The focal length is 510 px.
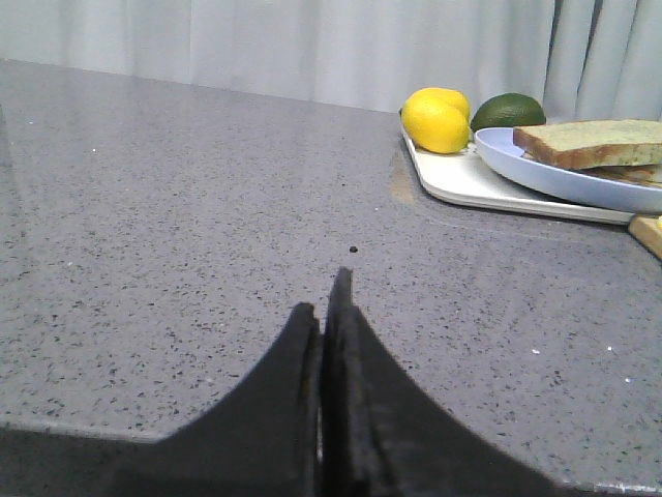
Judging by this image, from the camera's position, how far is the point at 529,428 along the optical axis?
21.2 cm

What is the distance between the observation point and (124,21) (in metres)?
0.717

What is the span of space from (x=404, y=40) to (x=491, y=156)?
32.0 cm

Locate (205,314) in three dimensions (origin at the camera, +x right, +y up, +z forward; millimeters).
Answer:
(-63, -44, 255)

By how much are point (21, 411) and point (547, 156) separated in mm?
424

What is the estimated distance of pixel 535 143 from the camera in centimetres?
48.2

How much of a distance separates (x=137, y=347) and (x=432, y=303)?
158 mm

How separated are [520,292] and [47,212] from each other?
30.7 centimetres

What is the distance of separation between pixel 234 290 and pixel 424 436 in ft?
0.720

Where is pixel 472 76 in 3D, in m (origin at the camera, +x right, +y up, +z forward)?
(0.205, 0.218, 0.746)

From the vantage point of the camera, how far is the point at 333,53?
2.408 ft

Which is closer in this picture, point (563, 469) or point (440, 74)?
point (563, 469)

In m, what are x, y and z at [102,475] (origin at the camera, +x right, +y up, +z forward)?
(-0.081, -0.088, 0.181)

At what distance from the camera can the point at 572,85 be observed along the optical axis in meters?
0.741

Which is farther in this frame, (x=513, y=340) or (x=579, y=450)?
(x=513, y=340)

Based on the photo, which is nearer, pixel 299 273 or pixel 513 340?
pixel 513 340

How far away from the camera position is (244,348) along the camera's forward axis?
235mm

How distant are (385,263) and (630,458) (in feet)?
0.537

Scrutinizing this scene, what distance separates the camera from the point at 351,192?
1.436 feet

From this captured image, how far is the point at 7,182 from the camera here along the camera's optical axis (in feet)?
1.207

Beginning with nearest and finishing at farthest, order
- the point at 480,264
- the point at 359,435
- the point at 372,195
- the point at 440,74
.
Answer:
the point at 359,435, the point at 480,264, the point at 372,195, the point at 440,74

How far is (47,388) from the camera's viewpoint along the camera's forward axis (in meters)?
0.200

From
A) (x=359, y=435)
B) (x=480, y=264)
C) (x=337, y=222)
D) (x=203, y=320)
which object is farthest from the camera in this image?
(x=337, y=222)
